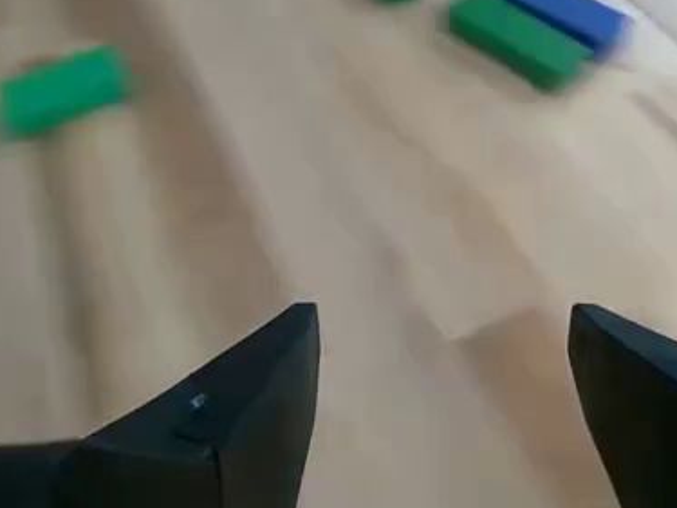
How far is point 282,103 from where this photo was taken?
289 millimetres

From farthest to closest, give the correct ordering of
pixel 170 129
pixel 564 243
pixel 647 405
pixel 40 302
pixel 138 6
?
pixel 138 6
pixel 170 129
pixel 40 302
pixel 564 243
pixel 647 405

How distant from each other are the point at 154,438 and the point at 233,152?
0.226 meters

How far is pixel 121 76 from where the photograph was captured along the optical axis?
0.300 meters

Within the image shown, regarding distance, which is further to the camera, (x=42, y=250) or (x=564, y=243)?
(x=42, y=250)

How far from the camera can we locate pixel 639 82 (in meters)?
0.266

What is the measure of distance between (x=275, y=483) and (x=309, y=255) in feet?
0.537

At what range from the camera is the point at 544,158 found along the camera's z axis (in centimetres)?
25.1

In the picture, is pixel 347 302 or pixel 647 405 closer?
pixel 647 405

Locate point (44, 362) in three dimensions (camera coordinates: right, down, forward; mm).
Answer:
(-110, 40, 236)

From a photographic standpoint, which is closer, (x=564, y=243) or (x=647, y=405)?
(x=647, y=405)

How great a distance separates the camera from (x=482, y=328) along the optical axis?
216mm

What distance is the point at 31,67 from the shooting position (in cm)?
32.7

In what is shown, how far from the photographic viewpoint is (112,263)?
25.5 centimetres

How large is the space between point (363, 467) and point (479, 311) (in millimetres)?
70

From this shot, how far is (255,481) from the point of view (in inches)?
2.90

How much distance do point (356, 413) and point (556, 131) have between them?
154 mm

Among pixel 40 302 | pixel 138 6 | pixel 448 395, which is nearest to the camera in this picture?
pixel 448 395

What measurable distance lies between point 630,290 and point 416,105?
129 mm

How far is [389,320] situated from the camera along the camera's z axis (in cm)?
22.3

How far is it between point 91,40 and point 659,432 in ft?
1.130

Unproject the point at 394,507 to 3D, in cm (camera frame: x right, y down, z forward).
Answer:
(1.9, 8.1, 19.0)

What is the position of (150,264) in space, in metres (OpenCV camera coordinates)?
(-0.076, 0.004, 0.251)
